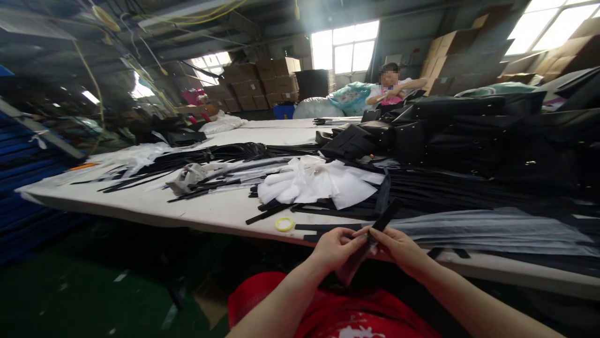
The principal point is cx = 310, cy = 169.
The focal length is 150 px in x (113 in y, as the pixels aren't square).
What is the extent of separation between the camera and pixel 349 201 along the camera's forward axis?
0.514 m

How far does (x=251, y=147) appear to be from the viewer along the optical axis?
1016 mm

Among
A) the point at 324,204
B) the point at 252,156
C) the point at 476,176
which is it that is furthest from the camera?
the point at 252,156

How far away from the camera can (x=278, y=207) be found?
565 mm

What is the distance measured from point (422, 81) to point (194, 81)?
8.734 metres

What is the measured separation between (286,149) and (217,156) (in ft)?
1.554

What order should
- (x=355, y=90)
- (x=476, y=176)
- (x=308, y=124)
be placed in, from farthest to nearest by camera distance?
(x=355, y=90)
(x=308, y=124)
(x=476, y=176)

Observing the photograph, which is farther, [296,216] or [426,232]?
[296,216]

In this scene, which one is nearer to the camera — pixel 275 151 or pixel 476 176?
pixel 476 176

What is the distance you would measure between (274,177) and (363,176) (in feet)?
1.255

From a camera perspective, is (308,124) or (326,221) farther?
(308,124)

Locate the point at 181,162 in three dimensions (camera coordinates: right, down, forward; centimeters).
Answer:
(-89.2, -6.1, 101.3)

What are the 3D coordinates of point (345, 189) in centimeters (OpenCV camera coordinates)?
(13.1, 10.1, 54.3)

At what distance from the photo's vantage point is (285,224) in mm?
493

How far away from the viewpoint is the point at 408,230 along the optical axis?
1.292 feet

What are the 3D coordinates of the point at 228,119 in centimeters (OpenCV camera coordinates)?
(-90.0, -71.6, 161.0)

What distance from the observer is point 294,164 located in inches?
26.10

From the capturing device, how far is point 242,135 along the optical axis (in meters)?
1.442

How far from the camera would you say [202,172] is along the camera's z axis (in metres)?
0.827

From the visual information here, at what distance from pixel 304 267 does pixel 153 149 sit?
1.646 metres

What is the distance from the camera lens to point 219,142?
132.0 centimetres

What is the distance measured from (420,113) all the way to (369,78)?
633.0 cm

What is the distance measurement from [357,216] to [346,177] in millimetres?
190
